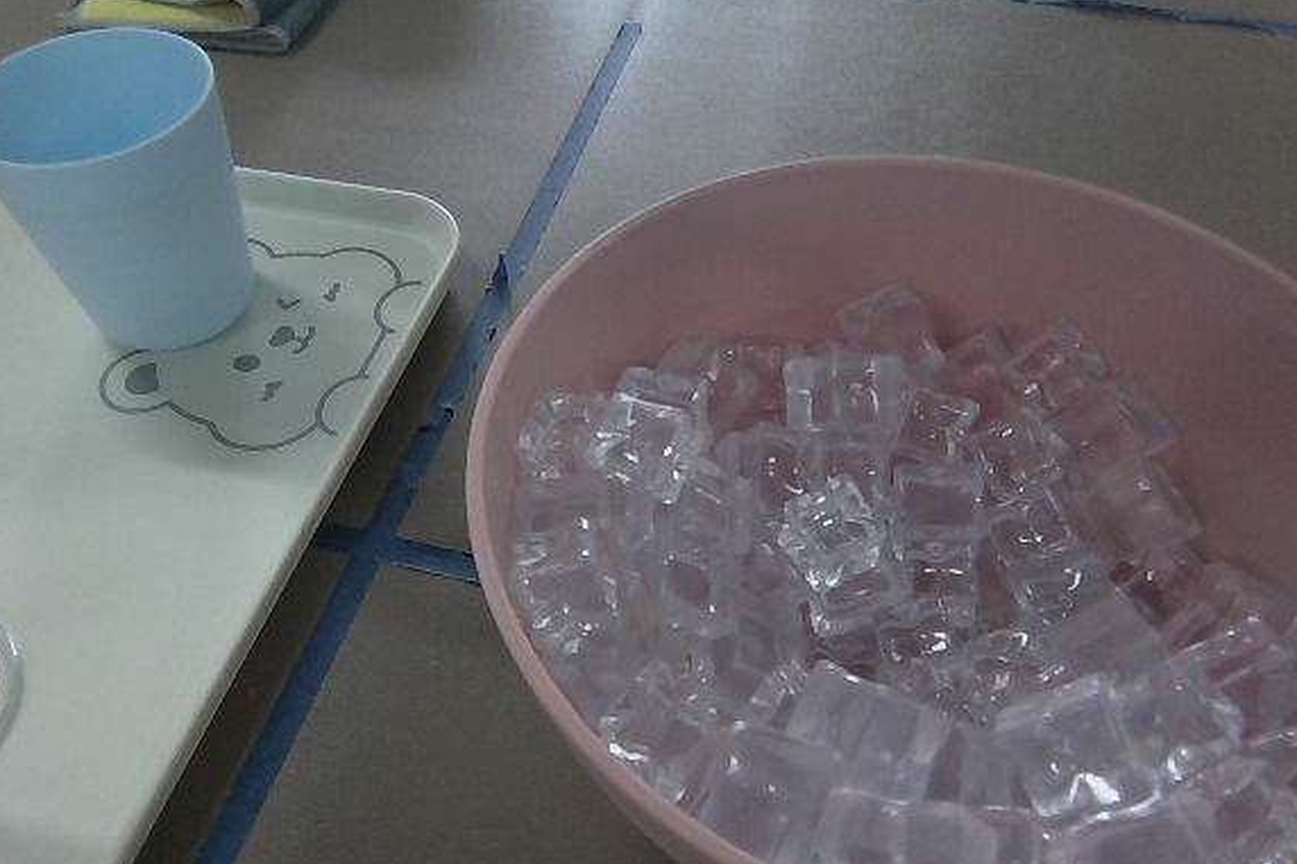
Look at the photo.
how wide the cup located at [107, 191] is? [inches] About 3 inches, judging by the image.
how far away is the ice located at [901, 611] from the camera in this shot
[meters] The ice located at [901, 611] sits about 0.25 meters away.
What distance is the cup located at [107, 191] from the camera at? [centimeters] Approximately 31 centimeters.
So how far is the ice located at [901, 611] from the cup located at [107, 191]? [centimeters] Around 26 centimeters, point to point.
